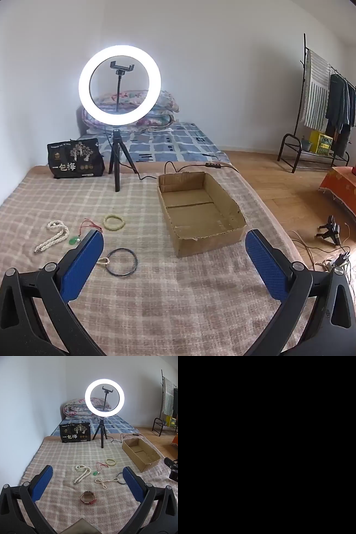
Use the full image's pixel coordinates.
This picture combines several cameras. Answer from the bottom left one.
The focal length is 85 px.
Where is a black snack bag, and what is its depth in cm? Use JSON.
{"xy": [75, 432], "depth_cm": 63.2}
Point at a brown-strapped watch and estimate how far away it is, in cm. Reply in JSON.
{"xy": [87, 497], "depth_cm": 28.9}
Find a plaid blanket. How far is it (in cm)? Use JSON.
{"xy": [62, 460], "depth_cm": 47.8}
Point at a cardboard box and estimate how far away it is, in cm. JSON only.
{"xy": [140, 451], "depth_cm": 51.2}
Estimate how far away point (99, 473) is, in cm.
39.4
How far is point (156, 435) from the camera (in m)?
1.44
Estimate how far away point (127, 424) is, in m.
1.07
